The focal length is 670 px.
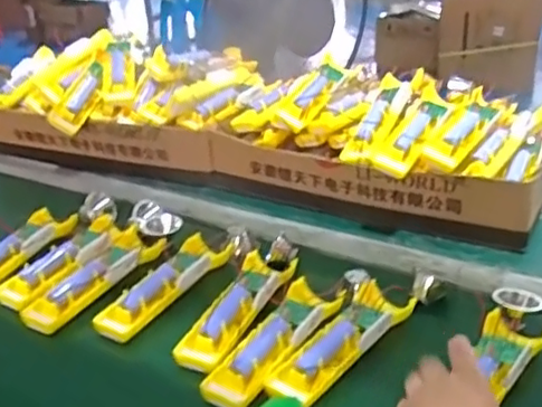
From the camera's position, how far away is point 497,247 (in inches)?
28.74

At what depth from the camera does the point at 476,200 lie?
712mm

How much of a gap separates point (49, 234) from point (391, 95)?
0.43 m

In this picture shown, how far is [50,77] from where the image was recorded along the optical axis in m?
0.98

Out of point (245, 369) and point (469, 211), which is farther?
point (469, 211)

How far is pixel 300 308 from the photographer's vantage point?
1.977ft

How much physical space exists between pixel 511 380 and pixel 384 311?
125 mm

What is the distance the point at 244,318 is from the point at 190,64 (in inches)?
17.45

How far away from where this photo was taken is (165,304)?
65.5cm

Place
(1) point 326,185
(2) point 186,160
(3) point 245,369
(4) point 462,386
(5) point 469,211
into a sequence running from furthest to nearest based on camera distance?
(2) point 186,160 → (1) point 326,185 → (5) point 469,211 → (3) point 245,369 → (4) point 462,386

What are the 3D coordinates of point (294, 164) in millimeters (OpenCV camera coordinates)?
(29, -47, 815)

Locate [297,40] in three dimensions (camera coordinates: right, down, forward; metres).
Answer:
(0.051, -0.309, 1.267)

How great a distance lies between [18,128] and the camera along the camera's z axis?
39.50 inches

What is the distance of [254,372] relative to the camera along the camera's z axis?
54.9 cm

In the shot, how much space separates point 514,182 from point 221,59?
1.548ft

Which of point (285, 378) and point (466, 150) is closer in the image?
point (285, 378)

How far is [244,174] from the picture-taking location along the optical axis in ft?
2.79

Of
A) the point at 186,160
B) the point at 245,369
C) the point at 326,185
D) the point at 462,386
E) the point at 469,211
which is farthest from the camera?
the point at 186,160

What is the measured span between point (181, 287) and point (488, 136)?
1.240 feet

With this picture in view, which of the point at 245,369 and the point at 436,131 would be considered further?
the point at 436,131

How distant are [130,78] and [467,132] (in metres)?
0.47

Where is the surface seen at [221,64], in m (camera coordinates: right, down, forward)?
(-0.071, -0.200, 0.964)

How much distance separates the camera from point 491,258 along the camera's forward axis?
0.71m
